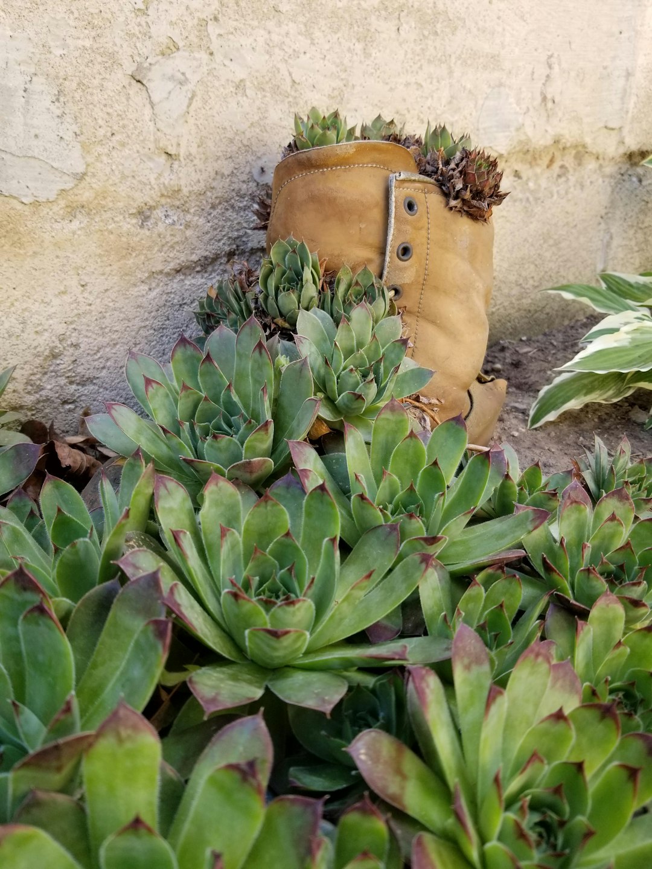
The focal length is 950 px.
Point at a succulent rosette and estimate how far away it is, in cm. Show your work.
Position in the image: (278, 589)
Endpoints: (134, 550), (445, 655)
Apparent size = sqrt((445 - 134)^2 + (655 - 550)^2) = 328 px
Physical size ≈ 10.4 cm
Distance = focal length * physical size / apparent size = 950 * 10.4 / 328 = 30.1 cm
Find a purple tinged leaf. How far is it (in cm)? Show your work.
Position in the image: (471, 690)
Endpoints: (469, 627), (473, 782)
Apparent size = sqrt((473 - 469)^2 + (782 - 627)^2) = 155 px
Physical size ≈ 4.5 cm
Distance = focal length * physical size / apparent size = 950 * 4.5 / 155 = 27.6 cm
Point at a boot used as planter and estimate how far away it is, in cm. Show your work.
Position in the image: (405, 258)
Endpoints: (319, 146), (501, 404)
Apparent size = sqrt((501 - 319)^2 + (404 - 146)^2) = 316 px
Physical size ≈ 18.2 cm
Distance = focal length * physical size / apparent size = 950 * 18.2 / 316 = 54.7 cm
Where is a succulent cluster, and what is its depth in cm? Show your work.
Position in the image: (213, 409)
Endpoints: (90, 428), (312, 394)
Apparent size = sqrt((312 - 90)^2 + (428 - 394)^2) = 225 px
Physical size ≈ 9.1 cm
Distance = focal length * physical size / apparent size = 950 * 9.1 / 225 = 38.4 cm
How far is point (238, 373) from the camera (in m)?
0.40
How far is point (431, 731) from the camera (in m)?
0.26
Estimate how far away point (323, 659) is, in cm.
29.3
